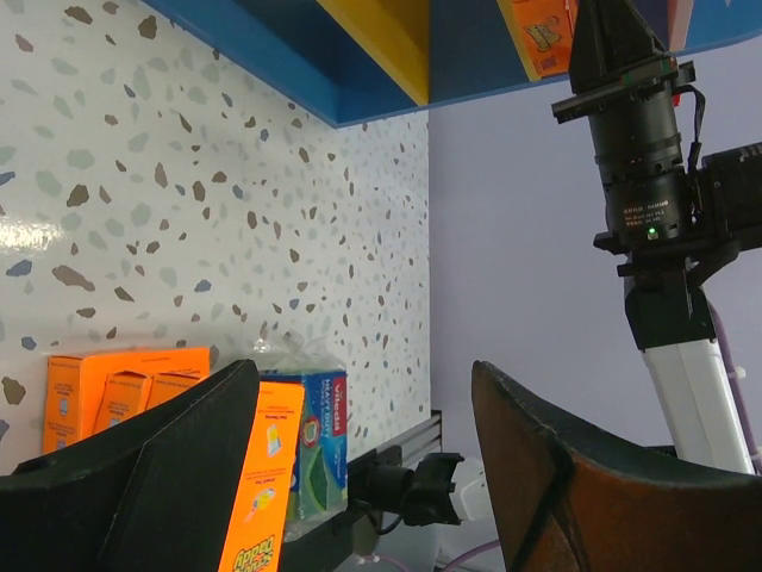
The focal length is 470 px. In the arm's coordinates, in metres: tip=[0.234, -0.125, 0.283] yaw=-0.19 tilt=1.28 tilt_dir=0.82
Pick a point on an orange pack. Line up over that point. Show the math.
Orange pack: at (257, 517)
Where the gripper would land: left of the picture
Error right in the picture ~ 0.117 m
Error up in the picture ~ -0.112 m
Picture right, in the arm's axes = (cos(yaw), sin(yaw)) = (cos(-0.19), sin(-0.19)) = (0.982, -0.189)
Picture up, in the arm's axes = (-sin(yaw), cos(yaw)) = (0.189, 0.982)
Move = error right * picture right + error up * picture up = 0.117 * (0.982, -0.189) + (-0.112) * (0.189, 0.982) = (0.094, -0.132) m
Target = tip + move = (0.234, -0.125) + (0.094, -0.132) = (0.328, -0.257) m
Length of the move = sqrt(0.094**2 + (-0.132)**2) = 0.162 m
Lined up already (within 0.02 m)? 0.162 >= 0.02, so no
